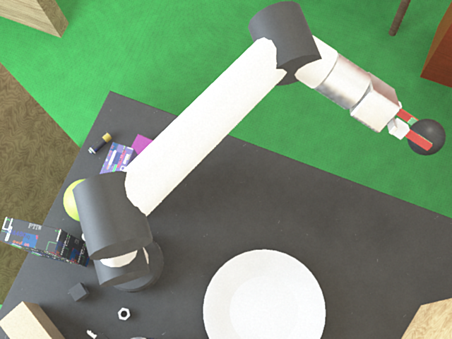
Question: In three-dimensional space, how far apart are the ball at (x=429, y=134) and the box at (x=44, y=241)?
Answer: approx 61 cm

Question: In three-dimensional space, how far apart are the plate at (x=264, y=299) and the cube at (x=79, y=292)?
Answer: approx 33 cm

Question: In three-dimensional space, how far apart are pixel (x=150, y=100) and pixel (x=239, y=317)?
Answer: approx 113 cm

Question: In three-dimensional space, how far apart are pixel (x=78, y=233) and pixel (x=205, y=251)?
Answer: approx 24 cm

